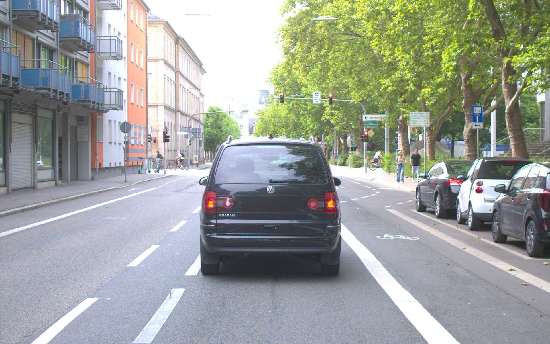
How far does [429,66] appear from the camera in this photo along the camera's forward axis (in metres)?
53.6

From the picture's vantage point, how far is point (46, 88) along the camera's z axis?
35.5 m

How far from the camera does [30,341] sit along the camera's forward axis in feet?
26.4

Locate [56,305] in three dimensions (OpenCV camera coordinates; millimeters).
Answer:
(-2191, 1378, 9929)

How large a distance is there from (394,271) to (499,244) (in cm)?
511

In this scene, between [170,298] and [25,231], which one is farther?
[25,231]

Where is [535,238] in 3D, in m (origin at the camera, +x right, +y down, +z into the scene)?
(4.11, 1.09, 15.36)

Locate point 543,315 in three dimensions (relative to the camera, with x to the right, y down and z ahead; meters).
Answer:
(2.69, 1.45, 9.75)

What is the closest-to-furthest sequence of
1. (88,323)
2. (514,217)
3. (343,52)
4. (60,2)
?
(88,323) < (514,217) < (60,2) < (343,52)

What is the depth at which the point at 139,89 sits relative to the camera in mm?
65346

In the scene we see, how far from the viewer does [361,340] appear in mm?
8239

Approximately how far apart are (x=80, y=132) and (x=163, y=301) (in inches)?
1662

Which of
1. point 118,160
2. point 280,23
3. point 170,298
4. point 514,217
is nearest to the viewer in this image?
point 170,298

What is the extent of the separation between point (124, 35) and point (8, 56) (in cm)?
3055

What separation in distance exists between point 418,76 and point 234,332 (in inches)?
1710

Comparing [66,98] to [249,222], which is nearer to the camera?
[249,222]

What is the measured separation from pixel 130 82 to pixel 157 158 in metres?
13.6

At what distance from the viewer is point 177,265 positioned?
45.0 feet

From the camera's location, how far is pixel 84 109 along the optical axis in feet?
156

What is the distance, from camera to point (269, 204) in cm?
1139

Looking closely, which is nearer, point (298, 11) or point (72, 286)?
point (72, 286)

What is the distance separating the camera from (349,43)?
69613 millimetres

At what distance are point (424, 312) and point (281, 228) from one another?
87.7 inches
